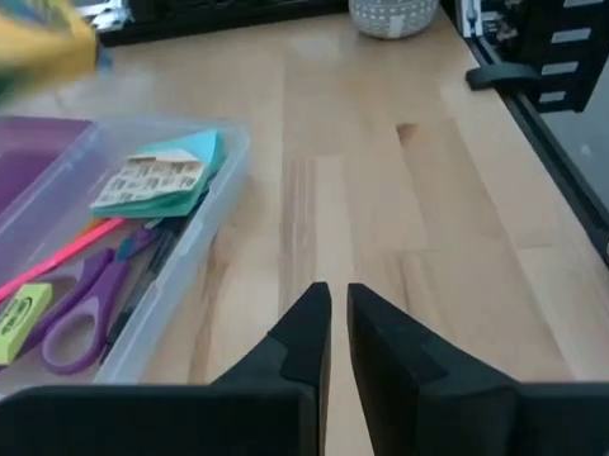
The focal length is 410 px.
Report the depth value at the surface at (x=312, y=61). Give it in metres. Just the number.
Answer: 0.426
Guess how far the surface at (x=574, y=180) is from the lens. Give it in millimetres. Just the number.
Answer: 264
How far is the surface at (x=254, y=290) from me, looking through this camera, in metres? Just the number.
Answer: 0.242
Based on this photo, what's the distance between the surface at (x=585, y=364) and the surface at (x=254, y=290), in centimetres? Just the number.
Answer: 17.0
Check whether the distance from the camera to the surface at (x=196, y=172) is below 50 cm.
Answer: Yes.
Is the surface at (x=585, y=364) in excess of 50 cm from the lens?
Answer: No.
